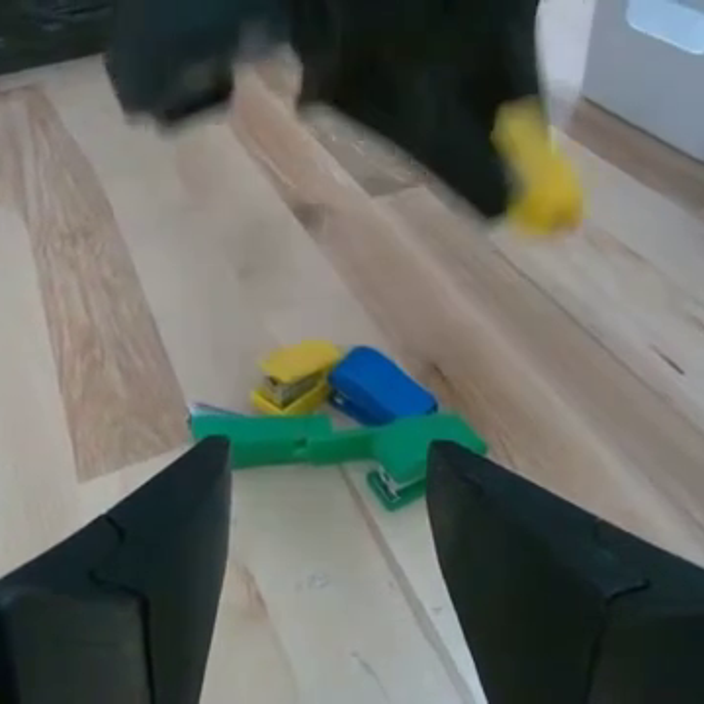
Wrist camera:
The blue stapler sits 11.7cm from the gripper's fingertips.
